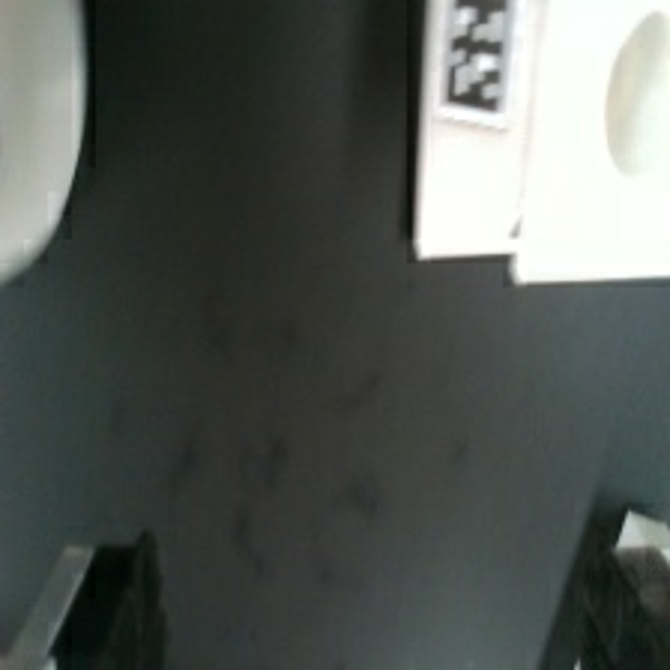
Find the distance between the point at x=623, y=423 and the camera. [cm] 21.6
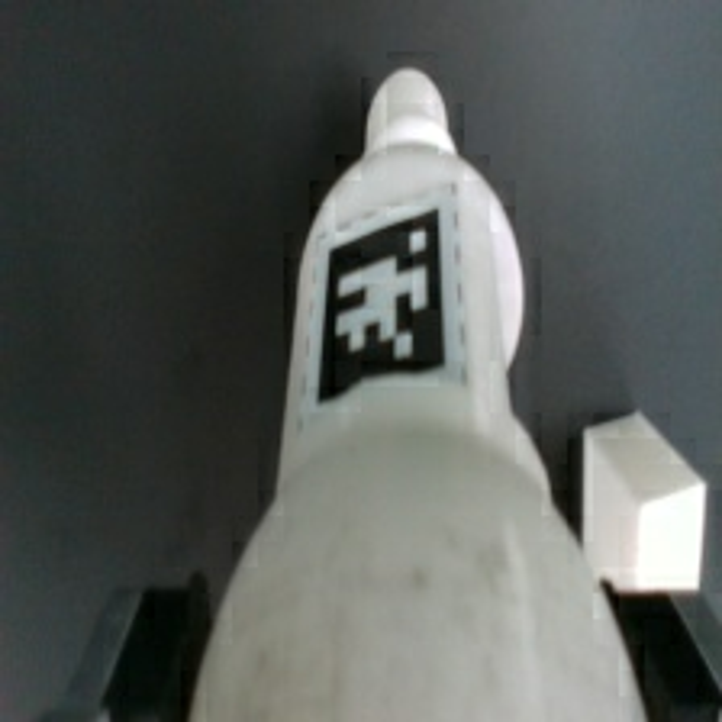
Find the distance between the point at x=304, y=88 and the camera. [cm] 14.0
